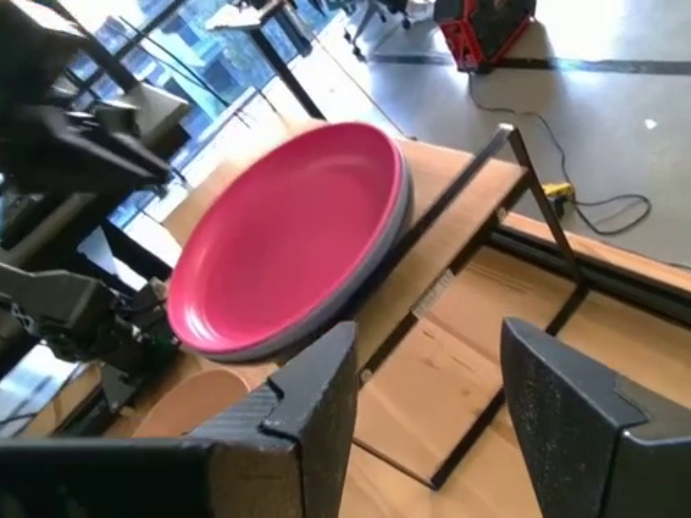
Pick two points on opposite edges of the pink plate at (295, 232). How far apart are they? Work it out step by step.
Physical size: about 18.7 cm
Edges: (200, 351), (378, 131)
Size in pixels = sqrt((378 - 200)^2 + (351 - 131)^2) = 283 px
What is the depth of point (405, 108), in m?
2.611
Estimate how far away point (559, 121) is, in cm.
189.1
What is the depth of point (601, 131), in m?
1.735
